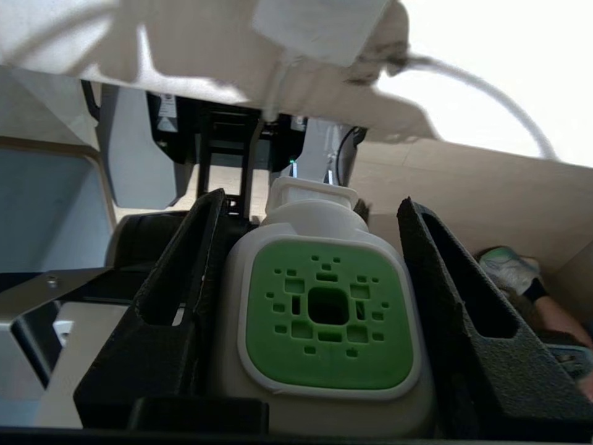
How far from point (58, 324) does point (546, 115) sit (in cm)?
40.0

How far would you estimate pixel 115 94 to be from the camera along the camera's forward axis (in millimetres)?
800

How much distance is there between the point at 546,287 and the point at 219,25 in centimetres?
196.4

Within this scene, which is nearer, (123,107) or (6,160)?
(123,107)

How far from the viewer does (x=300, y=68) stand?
0.224 m

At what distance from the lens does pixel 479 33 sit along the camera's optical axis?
21.4 cm

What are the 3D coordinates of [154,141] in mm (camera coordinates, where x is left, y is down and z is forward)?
(322, -183, 889)

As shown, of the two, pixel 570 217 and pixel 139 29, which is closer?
pixel 139 29

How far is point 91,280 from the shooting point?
1.180ft

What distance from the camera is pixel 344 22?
0.174 metres

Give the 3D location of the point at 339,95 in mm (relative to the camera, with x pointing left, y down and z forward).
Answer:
(-25, -76, 238)

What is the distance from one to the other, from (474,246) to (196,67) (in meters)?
1.612

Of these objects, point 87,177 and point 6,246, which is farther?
point 87,177

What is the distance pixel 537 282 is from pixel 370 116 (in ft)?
5.348

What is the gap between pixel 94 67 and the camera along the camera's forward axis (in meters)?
0.223

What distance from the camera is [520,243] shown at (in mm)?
1599

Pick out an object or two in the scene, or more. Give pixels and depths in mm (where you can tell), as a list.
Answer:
- white cord (488,90)
- power strip (315,31): 179 mm

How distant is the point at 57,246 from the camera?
3.407 feet
